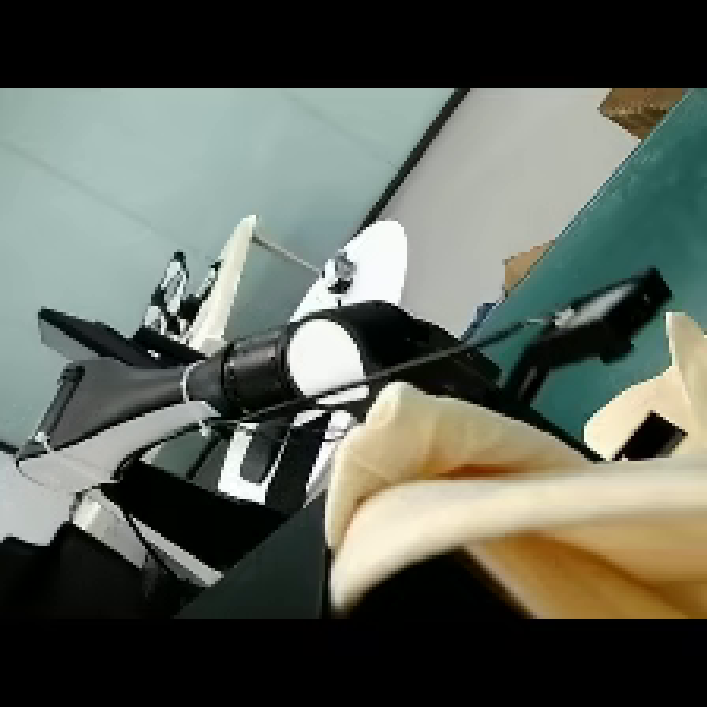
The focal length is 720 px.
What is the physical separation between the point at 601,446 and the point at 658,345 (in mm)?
89

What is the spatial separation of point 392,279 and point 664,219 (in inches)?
27.94

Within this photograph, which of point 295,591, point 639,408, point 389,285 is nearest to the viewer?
point 295,591

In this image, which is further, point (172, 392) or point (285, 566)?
point (172, 392)

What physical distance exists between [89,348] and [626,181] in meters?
0.848

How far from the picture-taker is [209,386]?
592 millimetres

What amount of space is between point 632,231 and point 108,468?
492 mm

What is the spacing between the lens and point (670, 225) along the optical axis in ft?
1.861

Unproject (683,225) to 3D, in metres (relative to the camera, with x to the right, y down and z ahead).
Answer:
(0.287, -0.128, 0.555)

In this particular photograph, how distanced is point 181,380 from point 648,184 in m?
0.426

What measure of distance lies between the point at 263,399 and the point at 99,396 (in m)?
0.166

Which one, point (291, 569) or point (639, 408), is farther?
point (639, 408)

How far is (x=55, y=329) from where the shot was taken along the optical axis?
1.191 m

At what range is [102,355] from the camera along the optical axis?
3.910 feet

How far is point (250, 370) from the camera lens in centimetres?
57.7

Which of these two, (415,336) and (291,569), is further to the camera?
(415,336)

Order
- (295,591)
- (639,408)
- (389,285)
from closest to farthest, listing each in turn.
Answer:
1. (295,591)
2. (639,408)
3. (389,285)

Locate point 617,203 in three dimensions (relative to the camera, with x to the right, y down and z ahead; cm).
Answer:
(27.3, -16.7, 63.9)

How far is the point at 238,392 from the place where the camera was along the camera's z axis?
0.582m

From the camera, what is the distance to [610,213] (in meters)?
0.640

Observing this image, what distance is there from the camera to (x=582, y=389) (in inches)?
21.95

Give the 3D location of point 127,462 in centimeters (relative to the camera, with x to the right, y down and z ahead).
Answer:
(-15.9, 6.2, 64.1)

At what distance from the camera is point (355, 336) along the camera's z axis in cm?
53.2
